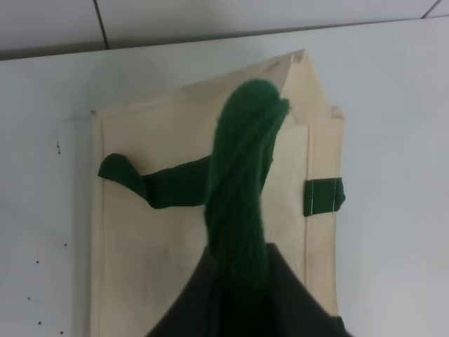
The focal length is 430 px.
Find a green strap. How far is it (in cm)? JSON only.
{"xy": [325, 196], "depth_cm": 47.3}
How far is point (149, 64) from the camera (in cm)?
50.1
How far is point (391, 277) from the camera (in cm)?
47.1
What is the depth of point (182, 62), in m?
0.506
